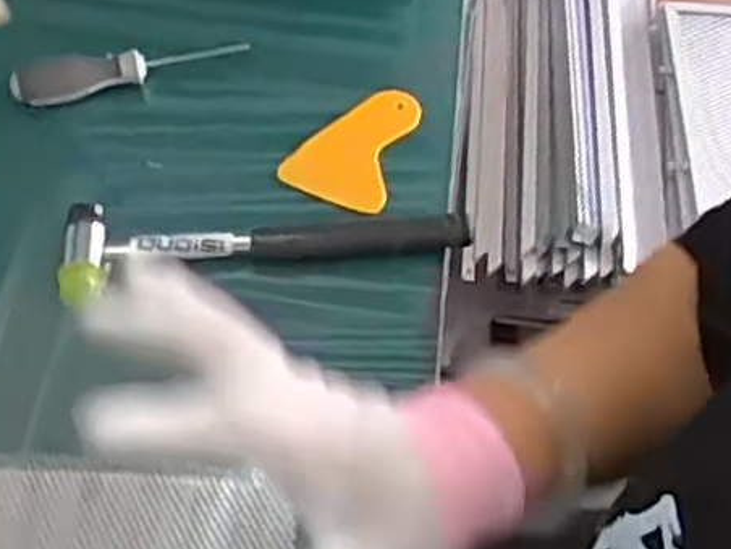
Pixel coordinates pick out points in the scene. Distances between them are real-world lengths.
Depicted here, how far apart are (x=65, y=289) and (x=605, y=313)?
0.30m

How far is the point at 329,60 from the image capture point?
2.643 ft

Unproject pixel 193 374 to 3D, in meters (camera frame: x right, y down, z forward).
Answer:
(-0.060, 0.034, 0.350)

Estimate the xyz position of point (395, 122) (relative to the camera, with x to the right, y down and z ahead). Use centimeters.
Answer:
(2.0, -10.2, 65.2)

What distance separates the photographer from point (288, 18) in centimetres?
75.7

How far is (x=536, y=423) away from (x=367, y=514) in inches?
4.18

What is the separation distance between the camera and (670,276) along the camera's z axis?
0.48 metres

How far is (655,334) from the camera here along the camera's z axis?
1.486 ft

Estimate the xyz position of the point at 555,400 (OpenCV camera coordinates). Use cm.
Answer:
(8.1, 5.3, 43.7)

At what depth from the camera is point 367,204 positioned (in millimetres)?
625

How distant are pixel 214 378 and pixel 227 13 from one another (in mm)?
481

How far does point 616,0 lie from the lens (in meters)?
0.94

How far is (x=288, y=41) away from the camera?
77.9cm

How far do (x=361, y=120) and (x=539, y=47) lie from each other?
0.39m

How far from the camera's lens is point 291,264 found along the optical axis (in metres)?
0.61

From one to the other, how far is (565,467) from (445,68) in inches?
18.74

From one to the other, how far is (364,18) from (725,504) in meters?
0.52

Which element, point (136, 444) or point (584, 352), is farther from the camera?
point (584, 352)

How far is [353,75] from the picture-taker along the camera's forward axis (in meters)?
0.83
